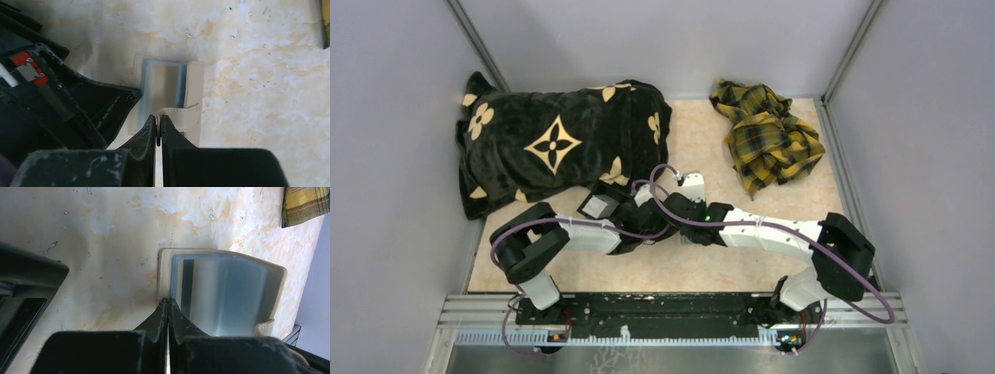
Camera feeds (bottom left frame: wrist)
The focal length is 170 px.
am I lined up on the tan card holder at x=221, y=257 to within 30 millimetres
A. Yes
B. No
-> B.
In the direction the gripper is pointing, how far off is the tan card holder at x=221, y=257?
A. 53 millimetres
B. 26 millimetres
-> A.
